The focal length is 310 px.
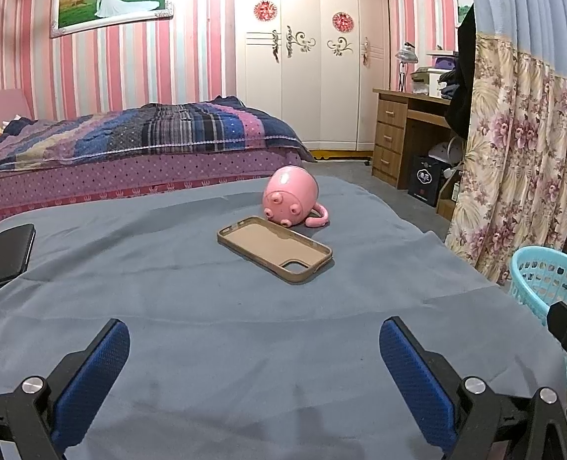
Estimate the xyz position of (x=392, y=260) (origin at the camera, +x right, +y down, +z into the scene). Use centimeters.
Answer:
(14.3, 3.8, 38.0)

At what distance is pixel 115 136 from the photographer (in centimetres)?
116.1

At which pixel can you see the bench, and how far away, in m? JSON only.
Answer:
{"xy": [203, 367], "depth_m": 0.223}

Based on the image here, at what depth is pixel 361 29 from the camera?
8.164 feet

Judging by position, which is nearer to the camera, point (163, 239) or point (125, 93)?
point (163, 239)

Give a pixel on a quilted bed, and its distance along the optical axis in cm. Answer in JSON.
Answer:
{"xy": [124, 144], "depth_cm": 114.2}

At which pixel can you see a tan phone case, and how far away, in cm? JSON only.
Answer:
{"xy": [275, 255], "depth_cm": 37.7}

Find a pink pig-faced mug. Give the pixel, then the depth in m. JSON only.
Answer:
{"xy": [293, 203], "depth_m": 0.429}

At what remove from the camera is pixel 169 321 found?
0.869ft

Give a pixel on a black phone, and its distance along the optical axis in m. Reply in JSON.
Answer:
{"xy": [7, 258], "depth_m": 0.297}

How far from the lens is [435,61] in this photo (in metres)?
1.972

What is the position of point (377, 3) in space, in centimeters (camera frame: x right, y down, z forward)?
(102.9, -230.5, 239.9)

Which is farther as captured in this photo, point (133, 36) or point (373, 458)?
point (133, 36)

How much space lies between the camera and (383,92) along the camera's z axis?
2.179 metres

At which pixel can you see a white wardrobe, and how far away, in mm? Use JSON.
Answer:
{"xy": [303, 49], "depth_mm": 2440}

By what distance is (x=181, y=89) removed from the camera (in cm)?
281.0

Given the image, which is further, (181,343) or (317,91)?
(317,91)

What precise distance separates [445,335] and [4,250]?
22.77 inches

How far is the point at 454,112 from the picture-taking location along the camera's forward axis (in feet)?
4.768

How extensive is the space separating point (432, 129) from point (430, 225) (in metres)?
0.841

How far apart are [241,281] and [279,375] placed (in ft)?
0.430

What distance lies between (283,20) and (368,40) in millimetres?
882

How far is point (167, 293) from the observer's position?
303mm
